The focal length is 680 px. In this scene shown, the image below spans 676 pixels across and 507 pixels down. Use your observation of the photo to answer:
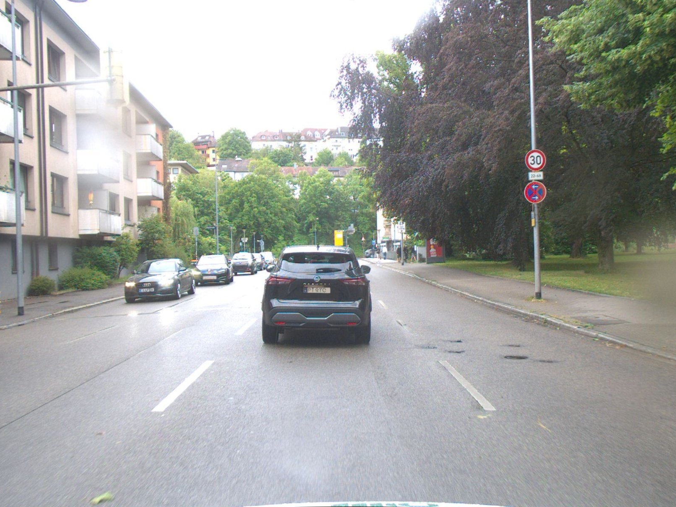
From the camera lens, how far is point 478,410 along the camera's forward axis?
21.7 ft

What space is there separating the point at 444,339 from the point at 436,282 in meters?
19.5

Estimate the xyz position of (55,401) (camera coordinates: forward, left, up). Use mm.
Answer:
(7284, 2989, -1495)

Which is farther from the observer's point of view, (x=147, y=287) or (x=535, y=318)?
(x=147, y=287)

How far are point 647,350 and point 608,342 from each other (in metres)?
1.01

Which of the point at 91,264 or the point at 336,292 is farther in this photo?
the point at 91,264

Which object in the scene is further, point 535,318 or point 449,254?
point 449,254

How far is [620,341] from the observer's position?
1146 cm

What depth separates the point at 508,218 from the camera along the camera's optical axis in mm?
34792

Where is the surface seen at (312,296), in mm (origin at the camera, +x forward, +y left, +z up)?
(10602, 398, -633)

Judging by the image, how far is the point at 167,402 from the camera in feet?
23.0

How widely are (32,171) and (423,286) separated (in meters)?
16.7

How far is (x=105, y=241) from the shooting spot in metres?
38.9

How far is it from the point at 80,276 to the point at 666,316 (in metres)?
25.5

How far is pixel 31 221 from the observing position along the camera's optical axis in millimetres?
26960

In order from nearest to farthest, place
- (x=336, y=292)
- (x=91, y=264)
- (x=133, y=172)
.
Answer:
(x=336, y=292) < (x=91, y=264) < (x=133, y=172)

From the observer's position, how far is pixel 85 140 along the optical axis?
35.3 m

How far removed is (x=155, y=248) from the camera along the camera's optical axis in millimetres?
44444

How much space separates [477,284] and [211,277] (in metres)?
13.6

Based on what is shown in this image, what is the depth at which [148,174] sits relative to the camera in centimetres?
4817

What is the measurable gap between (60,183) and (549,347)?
2680 centimetres

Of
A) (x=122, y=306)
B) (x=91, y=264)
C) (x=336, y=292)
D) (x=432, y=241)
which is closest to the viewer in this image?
(x=336, y=292)

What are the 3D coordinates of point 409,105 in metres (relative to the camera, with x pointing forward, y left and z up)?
(44.58, -4.68, 9.26)
